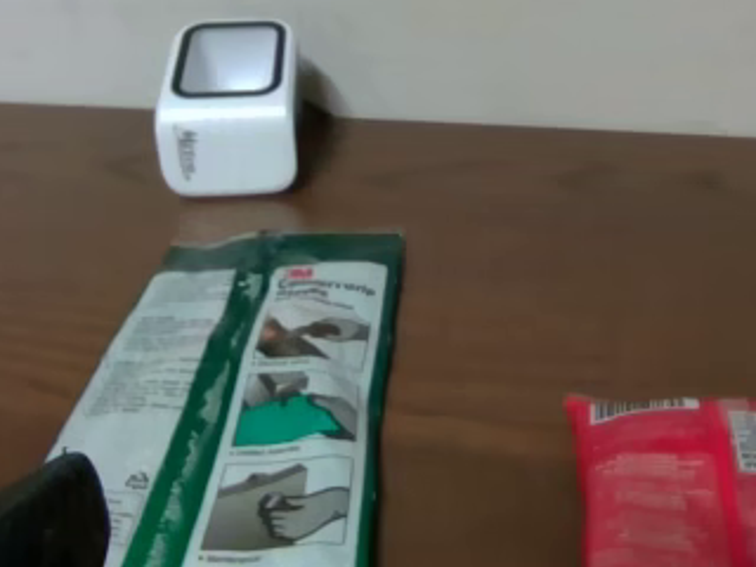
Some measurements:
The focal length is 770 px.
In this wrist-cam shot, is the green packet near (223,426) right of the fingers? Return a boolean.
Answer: False
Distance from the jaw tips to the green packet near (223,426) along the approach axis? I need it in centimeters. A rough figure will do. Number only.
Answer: 18
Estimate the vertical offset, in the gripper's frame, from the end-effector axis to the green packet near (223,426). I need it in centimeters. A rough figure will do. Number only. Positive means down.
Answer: 13
